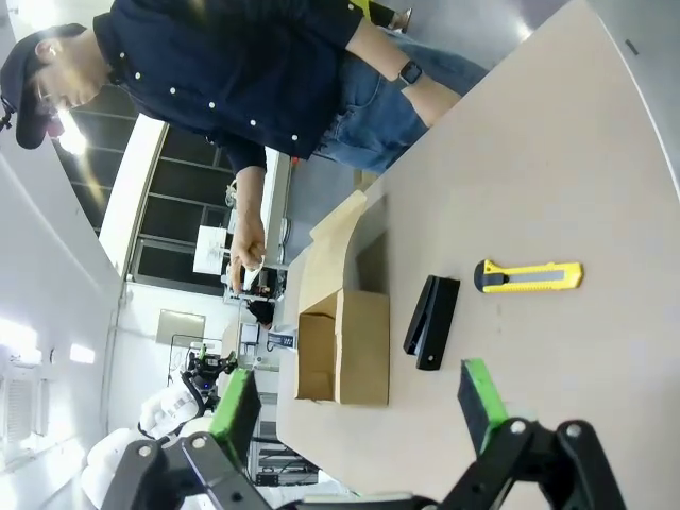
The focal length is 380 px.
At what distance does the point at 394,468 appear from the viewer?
1.705 ft

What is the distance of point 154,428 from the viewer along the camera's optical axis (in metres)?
1.94

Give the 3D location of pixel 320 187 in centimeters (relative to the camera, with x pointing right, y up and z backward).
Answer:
(-21.5, 82.3, -413.1)

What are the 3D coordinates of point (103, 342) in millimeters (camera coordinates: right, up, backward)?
(-3423, -1154, -4740)

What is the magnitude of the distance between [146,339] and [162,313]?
497mm

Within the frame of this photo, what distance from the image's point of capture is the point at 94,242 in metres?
3.89

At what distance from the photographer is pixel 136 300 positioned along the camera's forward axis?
5621 millimetres

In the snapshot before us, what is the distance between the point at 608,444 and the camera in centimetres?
23.3

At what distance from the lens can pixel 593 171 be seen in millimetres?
295

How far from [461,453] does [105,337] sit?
226.38 inches

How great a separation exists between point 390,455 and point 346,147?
2.069 ft

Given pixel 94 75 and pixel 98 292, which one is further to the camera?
pixel 98 292

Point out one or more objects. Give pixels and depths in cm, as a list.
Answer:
- black stapler [430,321]: 46.1 cm

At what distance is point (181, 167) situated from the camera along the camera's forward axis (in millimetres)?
6474

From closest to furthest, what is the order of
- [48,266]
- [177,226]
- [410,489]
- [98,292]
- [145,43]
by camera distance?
[410,489] → [145,43] → [48,266] → [98,292] → [177,226]

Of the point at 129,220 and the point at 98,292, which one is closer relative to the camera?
the point at 98,292

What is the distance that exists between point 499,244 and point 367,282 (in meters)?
0.35

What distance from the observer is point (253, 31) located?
59.5 centimetres
